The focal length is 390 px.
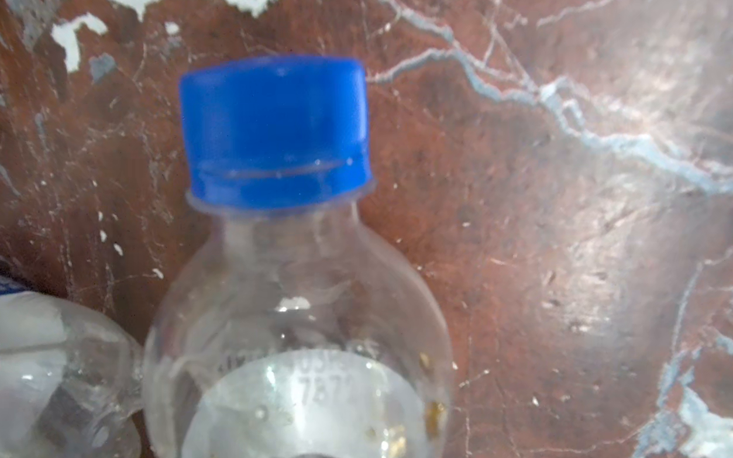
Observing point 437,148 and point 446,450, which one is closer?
point 437,148

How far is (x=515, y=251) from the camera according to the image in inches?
3.96

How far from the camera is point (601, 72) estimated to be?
87 millimetres

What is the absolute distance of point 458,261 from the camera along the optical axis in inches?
4.05

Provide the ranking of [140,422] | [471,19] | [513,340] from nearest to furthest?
[471,19] < [513,340] < [140,422]

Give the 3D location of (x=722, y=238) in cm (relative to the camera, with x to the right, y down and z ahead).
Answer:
(7.4, 0.3, 9.4)

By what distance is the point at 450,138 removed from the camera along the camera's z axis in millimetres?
94

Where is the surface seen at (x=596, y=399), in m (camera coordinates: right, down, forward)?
(0.060, 0.043, 0.111)

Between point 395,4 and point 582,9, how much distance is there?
0.115ft

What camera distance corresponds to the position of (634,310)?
102mm

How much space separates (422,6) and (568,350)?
0.278ft

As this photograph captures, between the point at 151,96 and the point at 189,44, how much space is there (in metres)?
0.017

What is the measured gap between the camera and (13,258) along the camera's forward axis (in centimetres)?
12.3

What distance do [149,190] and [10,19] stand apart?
0.175 ft

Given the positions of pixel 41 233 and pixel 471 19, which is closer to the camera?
pixel 471 19

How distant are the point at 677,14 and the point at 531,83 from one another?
0.080 feet

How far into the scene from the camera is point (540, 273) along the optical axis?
101 millimetres

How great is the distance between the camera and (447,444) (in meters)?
0.122

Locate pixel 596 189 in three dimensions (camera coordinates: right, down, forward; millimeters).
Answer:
(49, -7, 94)

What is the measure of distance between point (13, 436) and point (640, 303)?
5.85 inches

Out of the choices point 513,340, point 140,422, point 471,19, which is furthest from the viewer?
point 140,422

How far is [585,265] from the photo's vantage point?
3.92 inches

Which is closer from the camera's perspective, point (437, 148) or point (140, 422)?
point (437, 148)
